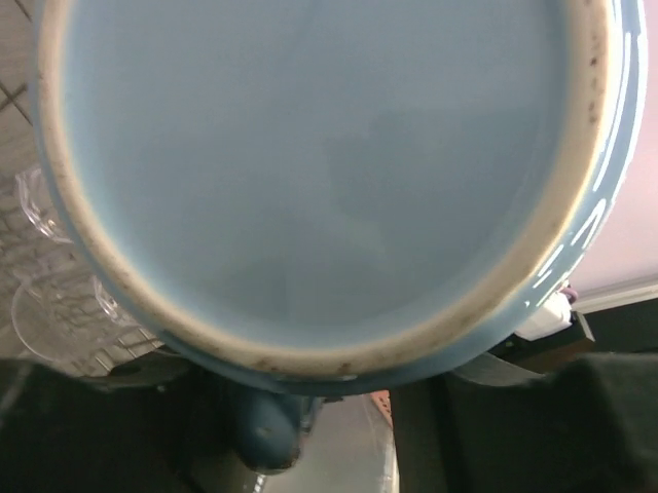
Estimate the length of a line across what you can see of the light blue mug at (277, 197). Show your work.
Actual span ≈ 9.9 cm
Endpoints: (53, 197), (614, 197)
Span in the image = 614 - 53 = 561 px
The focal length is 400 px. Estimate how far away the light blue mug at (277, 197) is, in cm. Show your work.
Depth = focal length · actual span / span in the image = 400 · 9.9 / 561 = 7.1 cm
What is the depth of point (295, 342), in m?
0.066
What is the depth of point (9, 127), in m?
0.389
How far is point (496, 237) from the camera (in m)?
0.064
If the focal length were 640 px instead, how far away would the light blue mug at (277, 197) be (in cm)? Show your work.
Depth = focal length · actual span / span in the image = 640 · 9.9 / 561 = 11.3 cm
